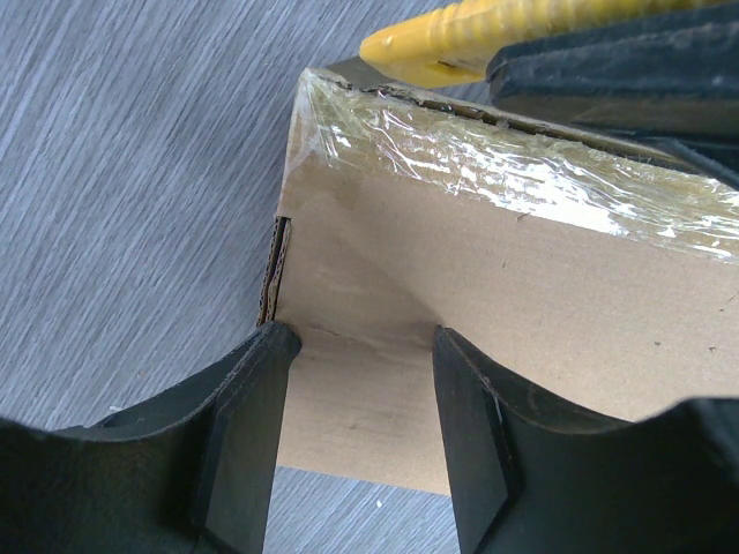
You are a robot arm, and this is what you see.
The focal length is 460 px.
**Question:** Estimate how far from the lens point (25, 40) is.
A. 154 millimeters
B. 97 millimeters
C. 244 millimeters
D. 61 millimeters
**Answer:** A

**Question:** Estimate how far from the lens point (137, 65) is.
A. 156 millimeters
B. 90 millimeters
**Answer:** A

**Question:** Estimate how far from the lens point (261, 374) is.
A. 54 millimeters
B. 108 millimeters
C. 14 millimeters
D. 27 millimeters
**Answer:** B

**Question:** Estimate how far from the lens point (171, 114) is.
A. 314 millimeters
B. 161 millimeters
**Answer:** B

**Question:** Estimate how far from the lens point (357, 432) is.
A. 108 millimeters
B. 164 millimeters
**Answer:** B

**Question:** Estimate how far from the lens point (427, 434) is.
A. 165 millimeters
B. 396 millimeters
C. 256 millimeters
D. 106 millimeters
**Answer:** A

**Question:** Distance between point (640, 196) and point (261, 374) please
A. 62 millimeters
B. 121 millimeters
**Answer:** B

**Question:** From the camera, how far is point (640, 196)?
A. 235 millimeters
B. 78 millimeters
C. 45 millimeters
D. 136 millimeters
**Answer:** D

